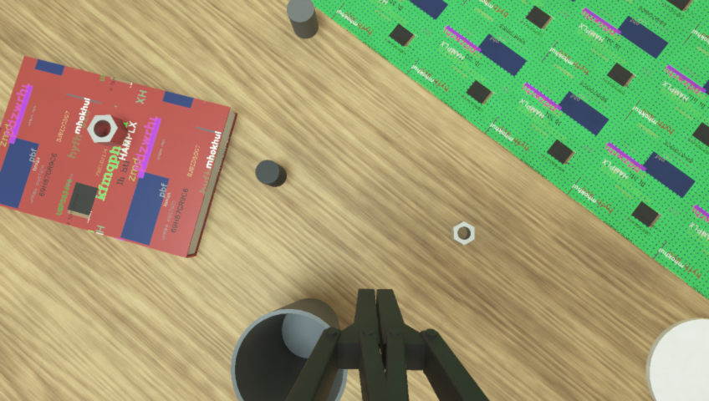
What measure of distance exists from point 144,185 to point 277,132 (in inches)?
5.42

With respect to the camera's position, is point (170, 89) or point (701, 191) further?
point (701, 191)

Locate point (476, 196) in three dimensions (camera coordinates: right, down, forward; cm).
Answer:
(12.0, -0.4, 29.4)

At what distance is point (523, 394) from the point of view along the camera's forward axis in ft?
0.92

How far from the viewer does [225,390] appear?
29.0cm

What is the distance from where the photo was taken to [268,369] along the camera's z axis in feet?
0.82

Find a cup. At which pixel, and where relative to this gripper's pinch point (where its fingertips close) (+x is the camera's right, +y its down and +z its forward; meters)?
(281, 351), offset (-0.079, 0.084, 0.110)

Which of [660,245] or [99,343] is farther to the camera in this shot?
[660,245]

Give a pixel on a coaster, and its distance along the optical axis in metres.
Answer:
(680,362), 0.273 metres

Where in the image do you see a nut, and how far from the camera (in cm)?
(468, 229), 28.5 cm

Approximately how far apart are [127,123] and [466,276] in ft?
1.19

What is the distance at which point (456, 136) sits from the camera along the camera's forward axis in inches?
11.76

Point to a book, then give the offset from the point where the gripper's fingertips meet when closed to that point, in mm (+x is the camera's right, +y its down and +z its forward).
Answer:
(112, 180), offset (-247, -74, 124)

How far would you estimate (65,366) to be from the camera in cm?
29.8

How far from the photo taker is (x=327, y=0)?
3.311 ft

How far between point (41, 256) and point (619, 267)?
1.879ft

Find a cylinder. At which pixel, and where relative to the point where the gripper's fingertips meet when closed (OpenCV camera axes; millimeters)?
(303, 17), offset (-61, -229, 119)

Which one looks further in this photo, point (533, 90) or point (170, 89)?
point (533, 90)

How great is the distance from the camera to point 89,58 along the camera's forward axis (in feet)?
1.05

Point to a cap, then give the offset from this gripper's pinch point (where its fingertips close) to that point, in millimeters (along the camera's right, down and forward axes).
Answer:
(271, 173), offset (-88, -80, 110)

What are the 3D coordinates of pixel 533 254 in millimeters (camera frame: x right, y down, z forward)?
(172, 52, 288)

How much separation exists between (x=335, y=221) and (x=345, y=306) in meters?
0.08

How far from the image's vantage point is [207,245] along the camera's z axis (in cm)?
30.1
